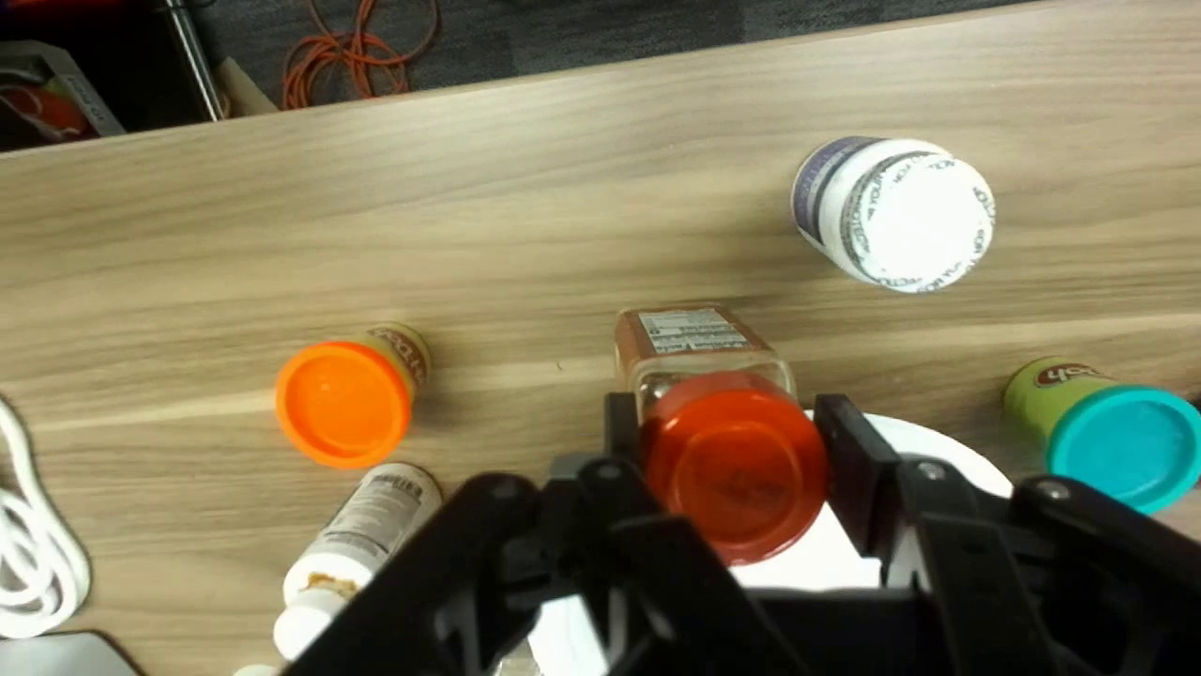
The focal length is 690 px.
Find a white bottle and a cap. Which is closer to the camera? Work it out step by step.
White bottle: at (394, 500), depth ≈ 30.2 cm
Cap: at (732, 439), depth ≈ 15.0 cm
Depths: 15.0 < 30.2
Closer to the camera: cap
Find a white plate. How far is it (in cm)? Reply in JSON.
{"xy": [819, 564], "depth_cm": 32.8}
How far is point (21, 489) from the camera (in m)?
0.351
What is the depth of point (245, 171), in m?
0.292
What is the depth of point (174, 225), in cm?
30.2
